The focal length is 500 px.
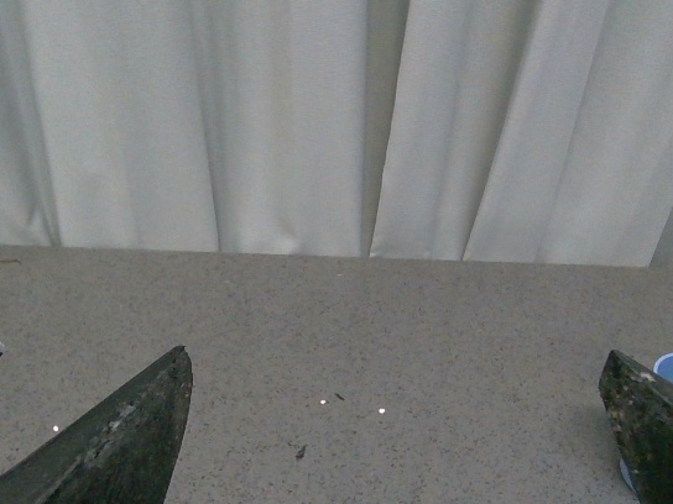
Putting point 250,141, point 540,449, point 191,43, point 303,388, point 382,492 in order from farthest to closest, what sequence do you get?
point 250,141 → point 191,43 → point 303,388 → point 540,449 → point 382,492

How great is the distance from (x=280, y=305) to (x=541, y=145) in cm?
35.6

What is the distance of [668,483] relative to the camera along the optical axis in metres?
0.08

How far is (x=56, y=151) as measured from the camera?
23.10 inches

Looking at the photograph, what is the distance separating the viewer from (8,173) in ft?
1.99

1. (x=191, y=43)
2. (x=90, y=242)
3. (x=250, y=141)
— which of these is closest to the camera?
(x=191, y=43)

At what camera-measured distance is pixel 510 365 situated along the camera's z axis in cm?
49.4

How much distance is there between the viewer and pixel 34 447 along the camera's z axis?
0.39 meters

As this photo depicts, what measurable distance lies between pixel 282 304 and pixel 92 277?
236 mm

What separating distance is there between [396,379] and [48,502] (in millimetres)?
429

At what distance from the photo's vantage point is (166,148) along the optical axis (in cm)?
58.9

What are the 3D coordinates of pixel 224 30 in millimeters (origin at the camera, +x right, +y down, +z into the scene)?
(-119, -236, 537)

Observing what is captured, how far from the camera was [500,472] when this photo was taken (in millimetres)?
385

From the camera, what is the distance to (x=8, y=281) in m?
0.58

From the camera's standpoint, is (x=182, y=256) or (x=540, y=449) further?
(x=182, y=256)

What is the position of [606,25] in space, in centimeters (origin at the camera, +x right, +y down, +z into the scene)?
(29.0, -24.3, 53.1)

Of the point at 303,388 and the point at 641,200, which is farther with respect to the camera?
the point at 641,200

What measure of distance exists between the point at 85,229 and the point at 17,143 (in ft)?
0.41

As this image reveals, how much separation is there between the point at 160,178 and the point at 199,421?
0.32m

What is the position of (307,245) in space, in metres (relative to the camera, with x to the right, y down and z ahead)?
(-0.039, -0.009, 0.664)

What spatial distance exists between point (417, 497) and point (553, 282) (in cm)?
38.0

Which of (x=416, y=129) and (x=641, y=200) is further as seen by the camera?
(x=641, y=200)

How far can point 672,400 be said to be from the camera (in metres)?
0.08
